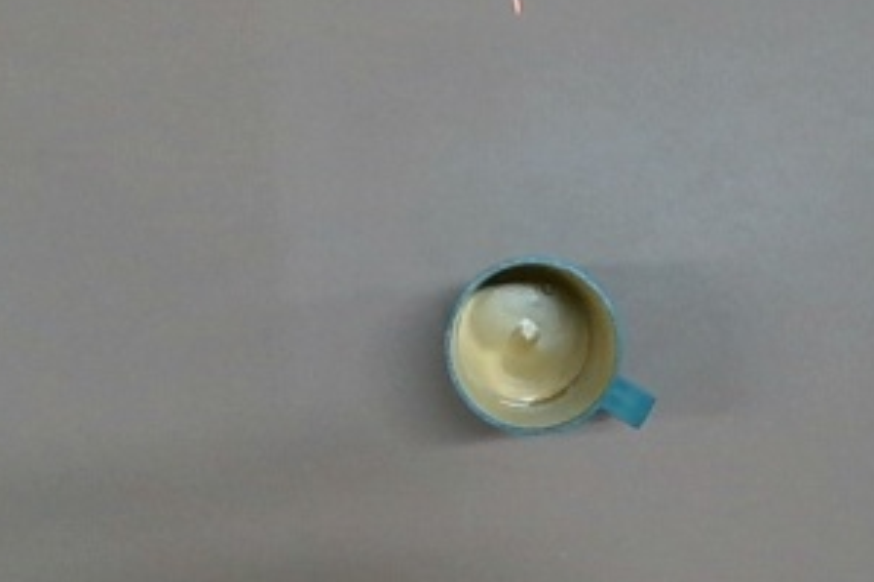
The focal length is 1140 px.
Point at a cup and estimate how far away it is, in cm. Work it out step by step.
Position in the image: (530, 337)
Opposite edges: (540, 260), (553, 432)
Apparent size = sqrt((553 - 540)**2 + (432 - 260)**2) = 172 px
True size ~ 9.2 cm
Distance = focal length * true size / apparent size = 1140 * 9.2 / 172 = 61.0 cm
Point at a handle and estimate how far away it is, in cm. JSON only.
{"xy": [629, 399], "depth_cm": 61.3}
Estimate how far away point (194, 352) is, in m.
0.620
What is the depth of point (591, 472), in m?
0.621
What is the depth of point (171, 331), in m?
0.620
